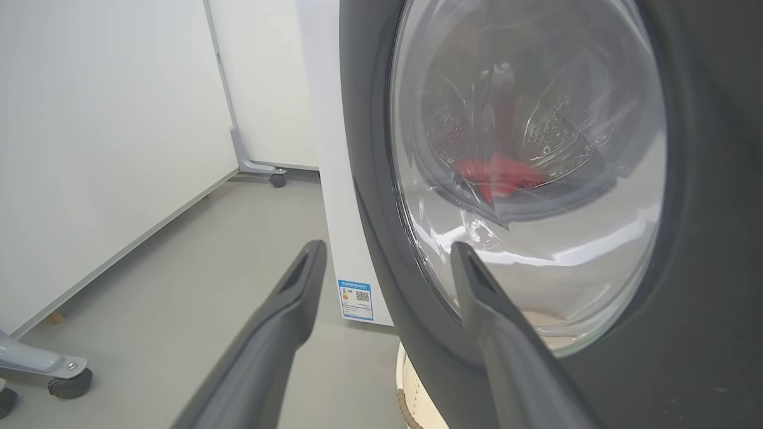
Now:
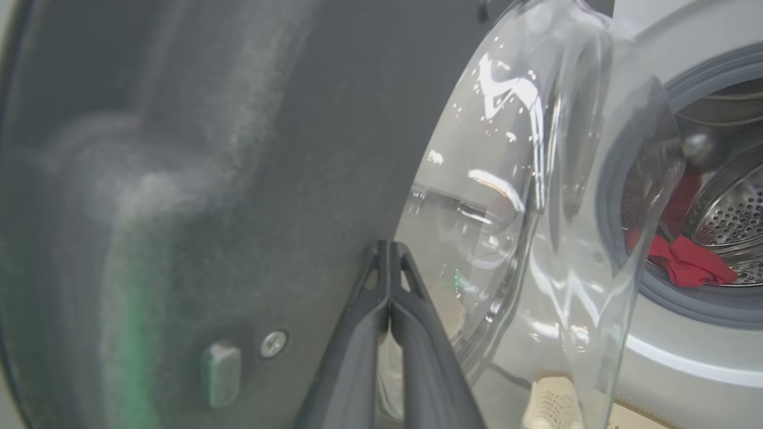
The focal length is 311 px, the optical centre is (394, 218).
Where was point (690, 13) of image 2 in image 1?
out of view
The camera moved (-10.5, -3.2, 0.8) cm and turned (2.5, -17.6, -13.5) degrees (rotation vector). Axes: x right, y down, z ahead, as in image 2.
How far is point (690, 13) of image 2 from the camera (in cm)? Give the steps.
Same point in image 1: out of view, so can't triangulate
Estimated depth ≈ 29.5 cm
